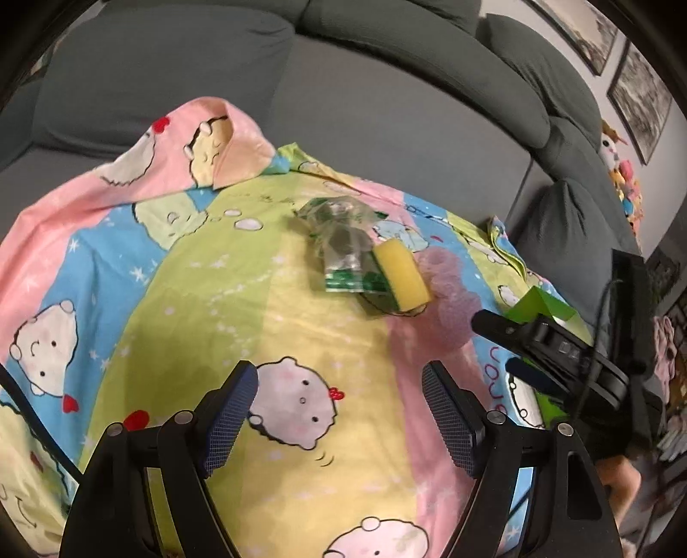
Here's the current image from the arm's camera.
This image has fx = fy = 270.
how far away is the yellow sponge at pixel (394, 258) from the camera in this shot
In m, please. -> 0.228
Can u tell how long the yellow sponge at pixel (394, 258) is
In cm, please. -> 6.4
